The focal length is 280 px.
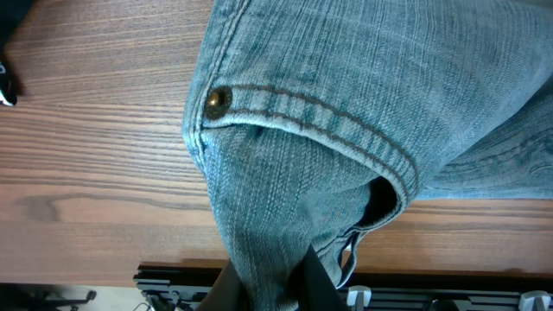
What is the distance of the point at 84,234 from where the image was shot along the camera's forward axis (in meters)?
0.34

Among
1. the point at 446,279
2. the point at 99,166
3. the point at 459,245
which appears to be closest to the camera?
the point at 99,166

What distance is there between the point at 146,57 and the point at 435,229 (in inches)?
12.49

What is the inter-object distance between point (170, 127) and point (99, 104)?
60mm

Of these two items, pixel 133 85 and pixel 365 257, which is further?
pixel 365 257

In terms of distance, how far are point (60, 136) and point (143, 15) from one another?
5.74 inches

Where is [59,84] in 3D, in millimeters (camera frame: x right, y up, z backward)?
(-176, 58, -223)

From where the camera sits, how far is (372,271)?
0.35 m

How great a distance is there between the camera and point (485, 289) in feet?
1.08

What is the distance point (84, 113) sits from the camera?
237 millimetres

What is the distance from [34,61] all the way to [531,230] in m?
0.48

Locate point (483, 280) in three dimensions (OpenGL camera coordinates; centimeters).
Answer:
(24.9, -15.0, -33.6)

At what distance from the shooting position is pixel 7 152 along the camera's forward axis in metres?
0.27

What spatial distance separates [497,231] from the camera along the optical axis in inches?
11.52

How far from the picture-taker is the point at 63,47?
20.5 cm

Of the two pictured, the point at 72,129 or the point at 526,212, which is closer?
the point at 72,129

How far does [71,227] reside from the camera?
331 mm

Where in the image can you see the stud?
(217, 100)
